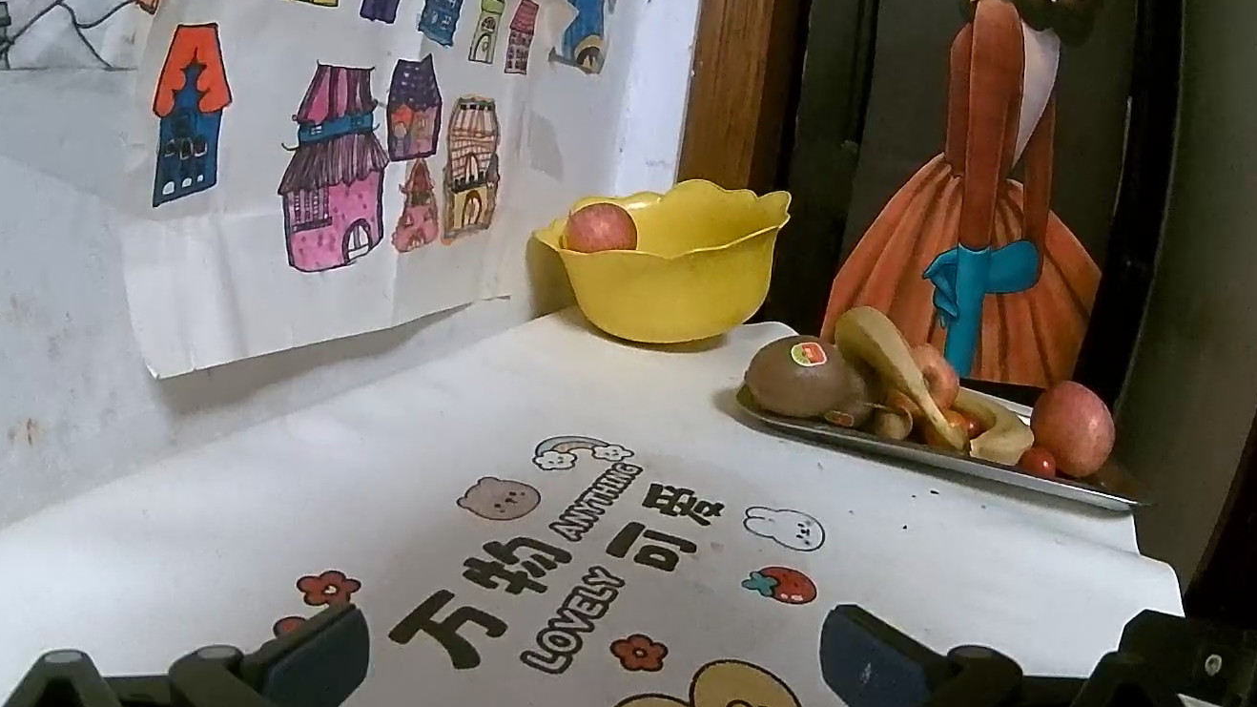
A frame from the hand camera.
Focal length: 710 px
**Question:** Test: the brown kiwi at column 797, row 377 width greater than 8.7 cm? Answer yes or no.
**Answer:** no

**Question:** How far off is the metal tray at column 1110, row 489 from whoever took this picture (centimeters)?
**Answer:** 38.3 cm

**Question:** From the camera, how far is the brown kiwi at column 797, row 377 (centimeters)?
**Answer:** 40.9 cm

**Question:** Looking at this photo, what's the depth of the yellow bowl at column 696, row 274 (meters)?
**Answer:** 0.514 m

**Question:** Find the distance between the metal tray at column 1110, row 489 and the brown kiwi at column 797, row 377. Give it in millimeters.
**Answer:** 239 mm

